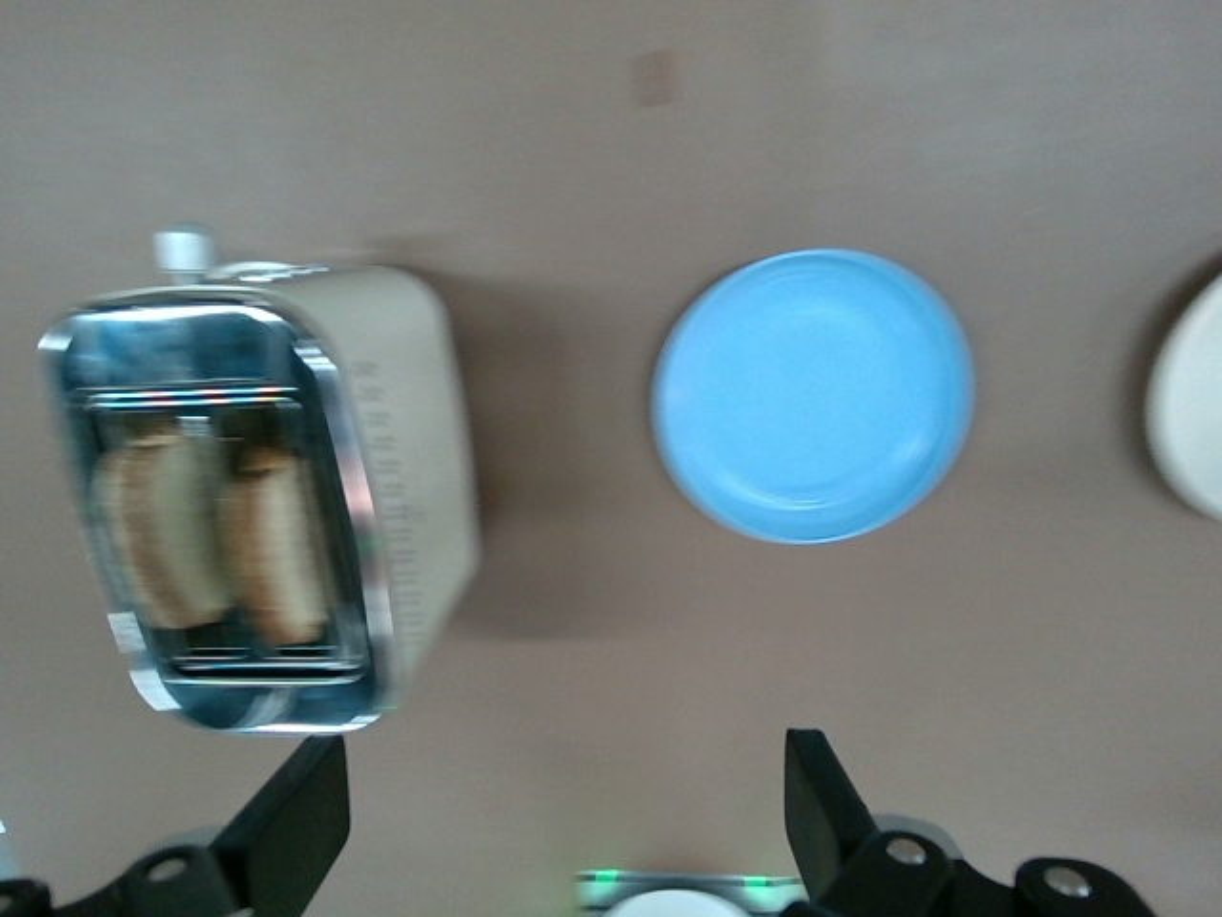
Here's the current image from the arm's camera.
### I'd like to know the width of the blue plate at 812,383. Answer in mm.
About 208 millimeters across.

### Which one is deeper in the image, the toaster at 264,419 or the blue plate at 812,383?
Probably the blue plate.

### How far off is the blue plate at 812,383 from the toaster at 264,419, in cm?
approx 33 centimeters

